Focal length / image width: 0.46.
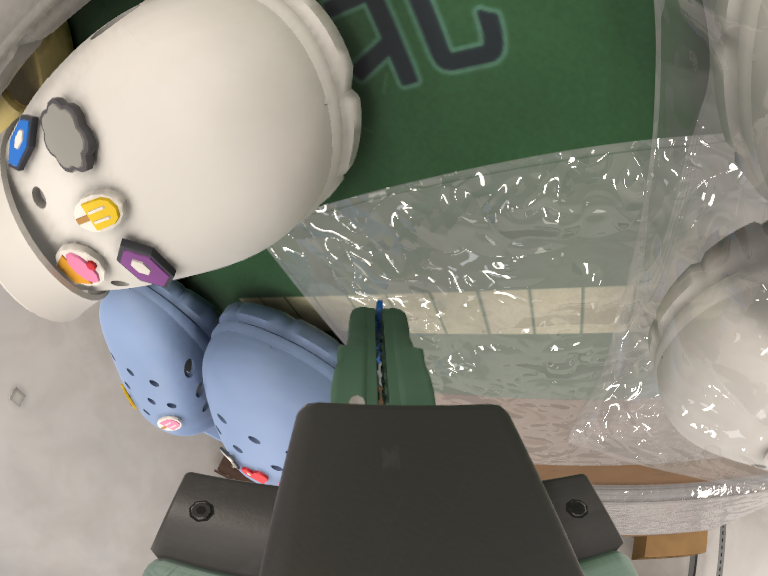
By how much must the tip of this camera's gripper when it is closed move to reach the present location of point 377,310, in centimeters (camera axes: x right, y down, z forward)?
(0.0, -0.7, -0.3)

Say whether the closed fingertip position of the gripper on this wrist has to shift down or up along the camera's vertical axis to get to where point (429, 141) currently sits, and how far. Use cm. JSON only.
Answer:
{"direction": "up", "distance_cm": 7.0}

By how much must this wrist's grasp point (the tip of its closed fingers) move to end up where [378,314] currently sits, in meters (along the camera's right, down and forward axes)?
(0.000, -0.005, -0.004)

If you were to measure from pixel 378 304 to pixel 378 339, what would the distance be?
0.017 metres

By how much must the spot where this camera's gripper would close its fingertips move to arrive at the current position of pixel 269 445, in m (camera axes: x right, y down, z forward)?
(-0.078, 0.095, 0.060)

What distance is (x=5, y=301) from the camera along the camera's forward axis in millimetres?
1196

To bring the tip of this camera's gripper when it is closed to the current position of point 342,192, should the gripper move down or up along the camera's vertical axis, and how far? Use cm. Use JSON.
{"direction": "up", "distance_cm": 5.9}

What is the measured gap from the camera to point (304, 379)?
20.5cm

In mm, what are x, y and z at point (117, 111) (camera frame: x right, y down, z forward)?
(-64, -43, 62)

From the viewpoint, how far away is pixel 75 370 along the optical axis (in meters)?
1.582

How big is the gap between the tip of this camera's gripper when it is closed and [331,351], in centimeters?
6.5

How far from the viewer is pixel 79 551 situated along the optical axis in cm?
127.1

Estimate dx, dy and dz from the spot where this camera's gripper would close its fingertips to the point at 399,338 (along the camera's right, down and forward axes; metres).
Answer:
(0.009, 0.002, -0.032)

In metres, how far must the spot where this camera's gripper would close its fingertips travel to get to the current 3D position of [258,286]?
0.110

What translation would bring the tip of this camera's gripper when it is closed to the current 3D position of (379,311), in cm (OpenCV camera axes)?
(0.1, -0.6, -0.4)

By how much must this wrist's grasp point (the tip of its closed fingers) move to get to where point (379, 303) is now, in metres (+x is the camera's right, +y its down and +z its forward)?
(0.001, -0.010, -0.002)

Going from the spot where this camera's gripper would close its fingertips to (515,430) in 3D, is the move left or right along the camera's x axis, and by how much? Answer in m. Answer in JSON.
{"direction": "right", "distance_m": 0.021}

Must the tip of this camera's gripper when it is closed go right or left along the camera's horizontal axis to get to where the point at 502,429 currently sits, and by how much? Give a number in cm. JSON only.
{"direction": "right", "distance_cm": 1.9}
